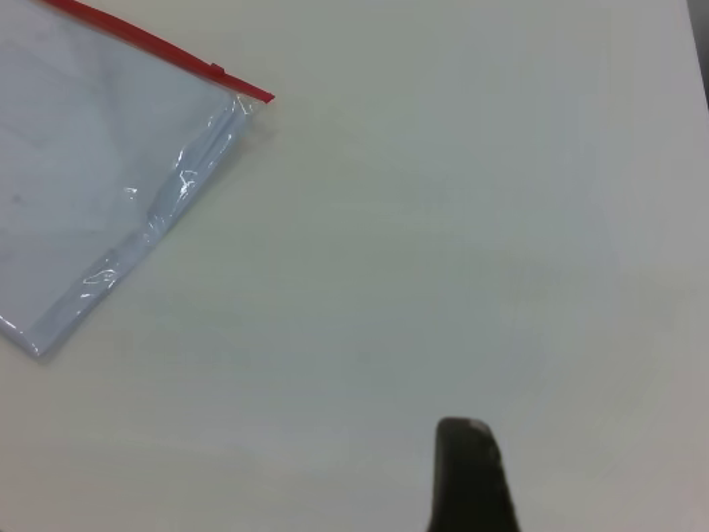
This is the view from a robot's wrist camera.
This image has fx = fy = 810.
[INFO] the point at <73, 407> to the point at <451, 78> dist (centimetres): 36
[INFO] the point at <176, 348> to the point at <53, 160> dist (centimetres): 17
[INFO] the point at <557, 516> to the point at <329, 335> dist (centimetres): 17
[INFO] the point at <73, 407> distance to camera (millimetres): 473
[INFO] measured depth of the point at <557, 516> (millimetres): 469
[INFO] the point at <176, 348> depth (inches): 20
